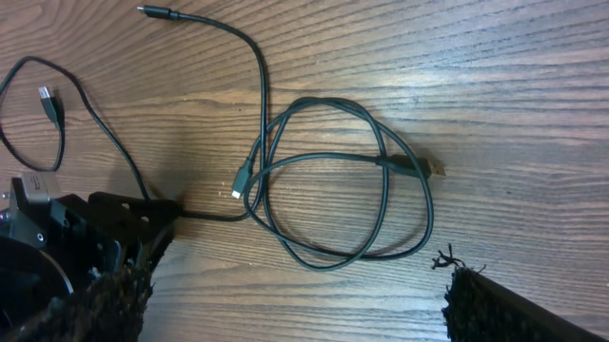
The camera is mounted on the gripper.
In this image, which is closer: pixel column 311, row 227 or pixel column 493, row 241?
Pixel column 493, row 241
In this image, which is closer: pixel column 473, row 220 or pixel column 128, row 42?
Pixel column 473, row 220
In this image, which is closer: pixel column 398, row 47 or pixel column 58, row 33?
Pixel column 398, row 47
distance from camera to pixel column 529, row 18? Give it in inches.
7.2 inches
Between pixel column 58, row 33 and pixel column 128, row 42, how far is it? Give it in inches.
4.4 inches
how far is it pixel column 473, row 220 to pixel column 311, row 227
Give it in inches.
4.8 inches
